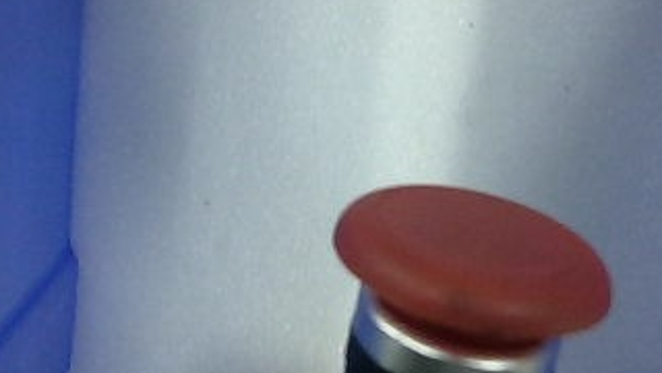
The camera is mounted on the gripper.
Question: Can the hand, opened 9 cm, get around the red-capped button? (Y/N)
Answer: Y

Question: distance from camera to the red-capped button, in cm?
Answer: 13.2 cm

